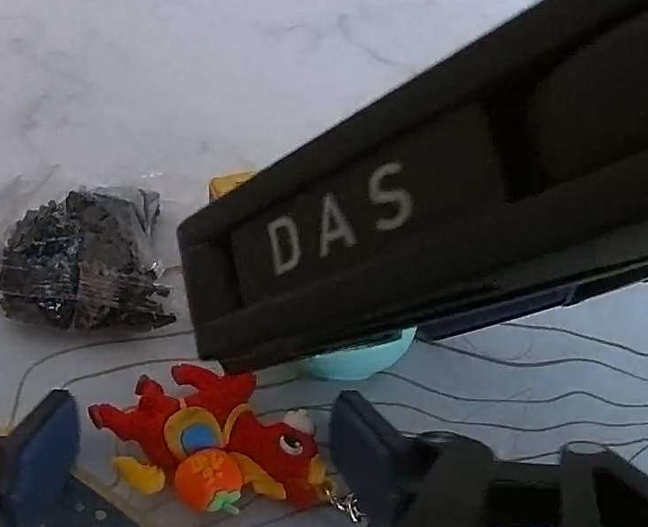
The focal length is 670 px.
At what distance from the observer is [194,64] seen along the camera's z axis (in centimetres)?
28.0

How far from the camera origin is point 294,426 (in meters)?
0.16

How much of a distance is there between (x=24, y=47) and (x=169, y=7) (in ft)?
0.25

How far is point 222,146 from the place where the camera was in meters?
0.24

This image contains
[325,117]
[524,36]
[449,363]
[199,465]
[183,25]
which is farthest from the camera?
[183,25]

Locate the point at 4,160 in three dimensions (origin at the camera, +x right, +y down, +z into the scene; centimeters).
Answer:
(-11.6, -3.8, 22.4)

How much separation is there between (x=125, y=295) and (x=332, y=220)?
0.12m

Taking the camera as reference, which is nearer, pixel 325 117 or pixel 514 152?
pixel 514 152

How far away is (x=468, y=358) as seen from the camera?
19.2 centimetres

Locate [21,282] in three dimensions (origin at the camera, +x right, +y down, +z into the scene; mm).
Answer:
(-83, 6, 172)

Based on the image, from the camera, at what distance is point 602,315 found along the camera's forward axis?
211mm

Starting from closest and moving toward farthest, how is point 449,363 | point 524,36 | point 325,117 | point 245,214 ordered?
point 524,36 → point 245,214 → point 449,363 → point 325,117

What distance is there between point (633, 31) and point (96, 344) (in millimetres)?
162

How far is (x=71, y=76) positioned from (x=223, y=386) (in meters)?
0.17

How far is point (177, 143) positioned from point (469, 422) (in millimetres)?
144

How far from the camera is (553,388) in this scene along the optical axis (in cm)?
18.9

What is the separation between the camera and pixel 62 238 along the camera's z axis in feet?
0.57

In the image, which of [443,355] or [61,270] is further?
[443,355]

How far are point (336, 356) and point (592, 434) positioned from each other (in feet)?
0.27

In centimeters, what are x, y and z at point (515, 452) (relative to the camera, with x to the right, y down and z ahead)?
(5.3, 5.1, 17.2)

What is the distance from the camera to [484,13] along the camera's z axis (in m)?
0.35

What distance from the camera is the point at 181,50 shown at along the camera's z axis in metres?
0.29

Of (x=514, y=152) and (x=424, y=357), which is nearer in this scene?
(x=514, y=152)
